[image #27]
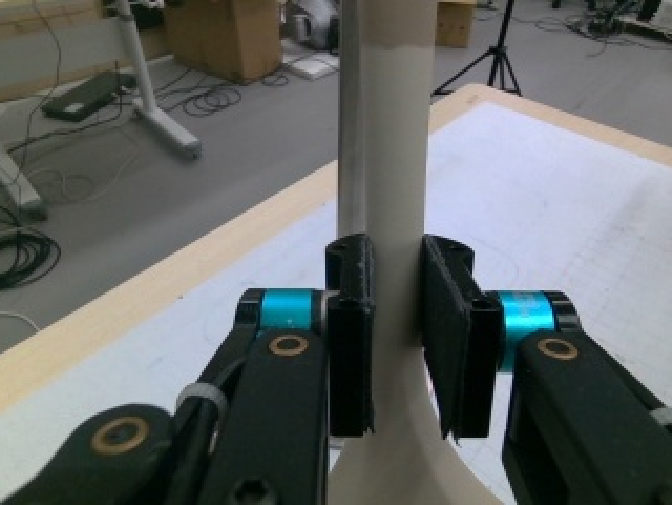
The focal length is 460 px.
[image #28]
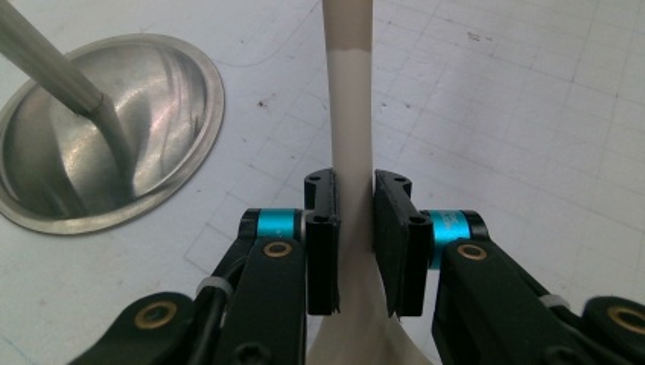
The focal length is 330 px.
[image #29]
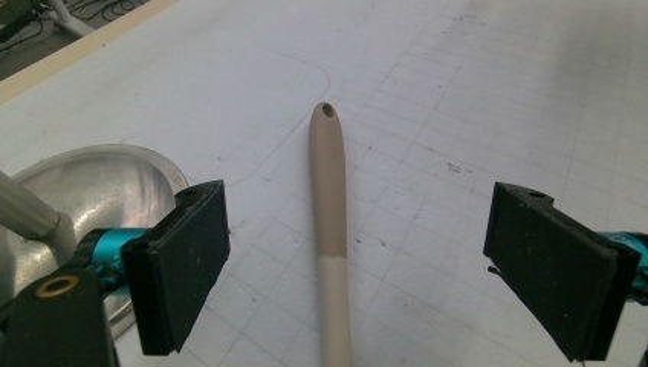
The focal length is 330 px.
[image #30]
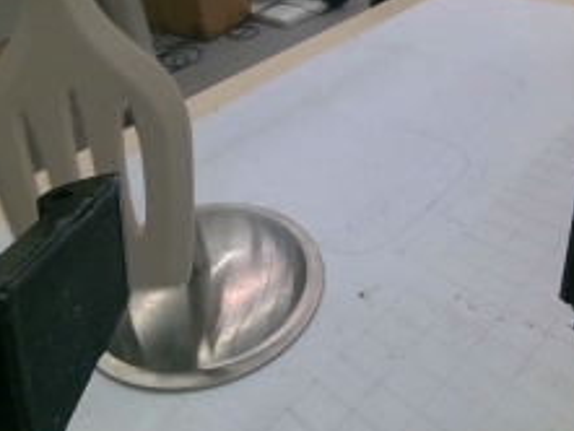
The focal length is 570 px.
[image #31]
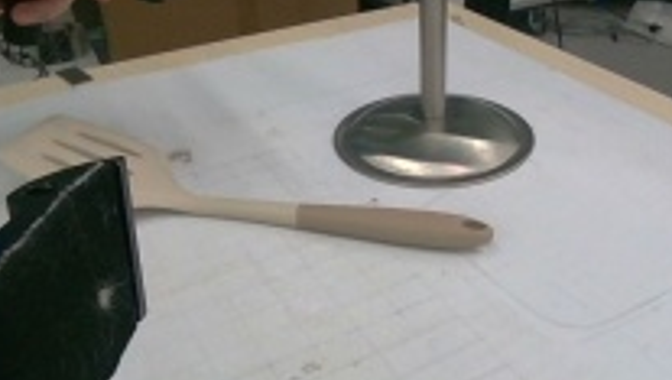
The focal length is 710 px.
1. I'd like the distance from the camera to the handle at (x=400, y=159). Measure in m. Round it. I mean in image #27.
Roughly 0.1 meters from the viewpoint.
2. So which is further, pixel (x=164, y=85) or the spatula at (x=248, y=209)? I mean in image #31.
Pixel (x=164, y=85) lies farther out.
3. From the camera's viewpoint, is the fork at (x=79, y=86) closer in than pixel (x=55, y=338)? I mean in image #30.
No
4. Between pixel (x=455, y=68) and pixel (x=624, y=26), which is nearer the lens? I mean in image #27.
Pretty sure it's pixel (x=455, y=68).
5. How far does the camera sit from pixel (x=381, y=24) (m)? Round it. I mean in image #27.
The depth is 0.1 meters.
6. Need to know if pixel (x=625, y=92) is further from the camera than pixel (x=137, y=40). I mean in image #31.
No
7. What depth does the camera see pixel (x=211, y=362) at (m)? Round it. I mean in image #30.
Pixel (x=211, y=362) sits about 0.3 meters away.
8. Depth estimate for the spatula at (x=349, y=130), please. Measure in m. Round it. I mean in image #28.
It's about 0.1 meters away.
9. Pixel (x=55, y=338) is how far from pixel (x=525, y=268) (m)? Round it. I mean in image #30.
I'd say 0.3 meters.
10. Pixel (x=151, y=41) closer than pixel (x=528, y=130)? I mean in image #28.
No
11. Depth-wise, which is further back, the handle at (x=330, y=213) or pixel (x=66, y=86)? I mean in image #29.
Farther: pixel (x=66, y=86)
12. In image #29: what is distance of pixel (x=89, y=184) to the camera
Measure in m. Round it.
0.2 meters from the camera.
